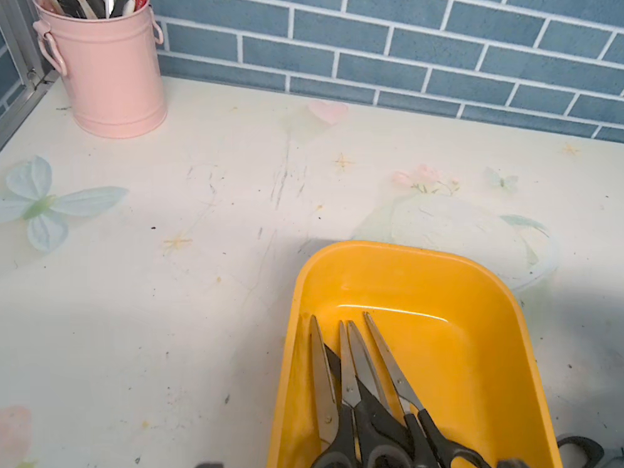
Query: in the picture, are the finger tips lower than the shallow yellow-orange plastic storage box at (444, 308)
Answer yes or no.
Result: Yes.
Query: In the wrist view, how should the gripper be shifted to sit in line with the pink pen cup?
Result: 9.4 inches to the left, 1.8 inches up.
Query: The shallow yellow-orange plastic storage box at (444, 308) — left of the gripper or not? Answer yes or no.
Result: No.
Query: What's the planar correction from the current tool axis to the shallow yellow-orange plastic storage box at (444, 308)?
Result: 2.9 inches to the right, 5.2 inches down.
